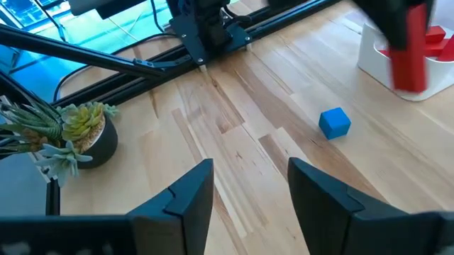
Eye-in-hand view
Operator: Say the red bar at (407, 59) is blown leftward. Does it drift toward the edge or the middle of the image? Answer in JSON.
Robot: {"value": "the middle"}
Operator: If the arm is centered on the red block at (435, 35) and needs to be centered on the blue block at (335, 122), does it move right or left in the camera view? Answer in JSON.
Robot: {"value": "left"}
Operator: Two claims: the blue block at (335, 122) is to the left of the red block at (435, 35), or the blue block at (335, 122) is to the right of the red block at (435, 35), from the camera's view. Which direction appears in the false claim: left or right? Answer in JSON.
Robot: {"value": "right"}
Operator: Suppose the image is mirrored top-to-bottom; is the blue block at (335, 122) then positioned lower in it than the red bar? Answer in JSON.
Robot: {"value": "no"}
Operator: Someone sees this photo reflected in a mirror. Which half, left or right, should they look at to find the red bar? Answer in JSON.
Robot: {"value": "left"}
